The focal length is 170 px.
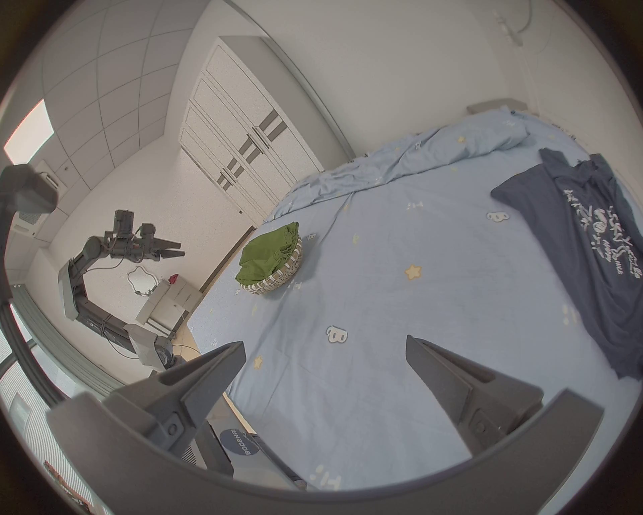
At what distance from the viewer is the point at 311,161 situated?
1348 millimetres

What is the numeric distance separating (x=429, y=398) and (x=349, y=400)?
12.2cm

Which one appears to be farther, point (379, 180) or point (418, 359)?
point (379, 180)

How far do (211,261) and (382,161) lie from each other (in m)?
3.455

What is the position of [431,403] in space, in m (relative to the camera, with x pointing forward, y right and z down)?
(0.163, 0.149, 0.194)

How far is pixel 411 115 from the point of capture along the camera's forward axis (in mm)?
1096

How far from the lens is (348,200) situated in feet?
2.418

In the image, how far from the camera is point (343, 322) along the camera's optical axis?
0.344 meters

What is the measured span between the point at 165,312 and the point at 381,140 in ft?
13.760

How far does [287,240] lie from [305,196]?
1.737ft

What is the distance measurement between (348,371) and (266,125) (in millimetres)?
1690

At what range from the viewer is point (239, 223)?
130.09 inches

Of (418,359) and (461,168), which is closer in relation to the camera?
(418,359)

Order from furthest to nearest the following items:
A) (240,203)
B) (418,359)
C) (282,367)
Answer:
1. (240,203)
2. (282,367)
3. (418,359)

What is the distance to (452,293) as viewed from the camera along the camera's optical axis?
250mm

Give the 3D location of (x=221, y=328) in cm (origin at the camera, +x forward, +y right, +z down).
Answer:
(61.7, -40.2, 28.4)

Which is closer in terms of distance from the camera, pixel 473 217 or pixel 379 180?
pixel 473 217

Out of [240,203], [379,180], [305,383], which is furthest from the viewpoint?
[240,203]

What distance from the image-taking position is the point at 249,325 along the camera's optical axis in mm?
524

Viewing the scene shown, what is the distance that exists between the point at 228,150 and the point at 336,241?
6.029 feet

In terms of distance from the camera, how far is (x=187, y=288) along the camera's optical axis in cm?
269.4

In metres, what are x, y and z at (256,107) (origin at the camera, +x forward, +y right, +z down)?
(1.093, -0.523, -1.227)

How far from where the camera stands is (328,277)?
0.468 meters
